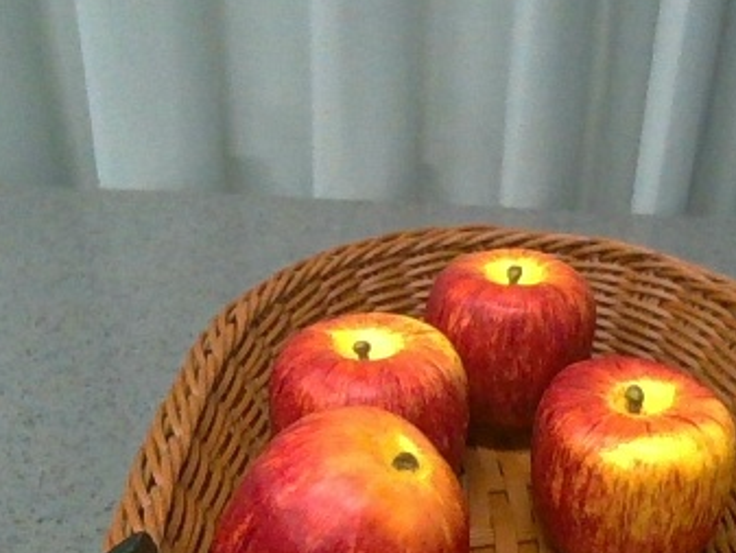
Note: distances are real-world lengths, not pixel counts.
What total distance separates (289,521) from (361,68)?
464mm

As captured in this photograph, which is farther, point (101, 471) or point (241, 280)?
point (241, 280)

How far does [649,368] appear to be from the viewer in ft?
0.987

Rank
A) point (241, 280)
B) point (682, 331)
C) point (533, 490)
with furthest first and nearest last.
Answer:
1. point (241, 280)
2. point (682, 331)
3. point (533, 490)

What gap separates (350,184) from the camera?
0.674 m

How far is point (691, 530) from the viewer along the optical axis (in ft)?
0.874

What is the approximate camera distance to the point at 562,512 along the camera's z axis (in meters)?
0.278

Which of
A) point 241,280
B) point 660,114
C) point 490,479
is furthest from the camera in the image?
point 660,114

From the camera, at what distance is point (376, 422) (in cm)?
24.6

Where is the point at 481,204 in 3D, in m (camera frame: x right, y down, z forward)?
(0.091, -0.056, 0.696)

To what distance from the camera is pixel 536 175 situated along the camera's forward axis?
66.3 centimetres

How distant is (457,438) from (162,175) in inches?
17.68

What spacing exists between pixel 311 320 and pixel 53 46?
425mm

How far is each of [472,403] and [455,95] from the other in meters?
0.381

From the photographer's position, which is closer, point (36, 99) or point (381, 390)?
point (381, 390)

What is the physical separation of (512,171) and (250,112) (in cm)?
21.0

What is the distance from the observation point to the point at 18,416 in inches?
15.96

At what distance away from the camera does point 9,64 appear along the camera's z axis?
69.5 cm

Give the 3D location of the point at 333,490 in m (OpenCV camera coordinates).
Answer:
(-0.009, 0.055, 0.222)

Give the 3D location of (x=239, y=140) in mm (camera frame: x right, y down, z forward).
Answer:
(-101, -106, 720)

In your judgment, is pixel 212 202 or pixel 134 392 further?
pixel 212 202

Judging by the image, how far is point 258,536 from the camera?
0.225 metres
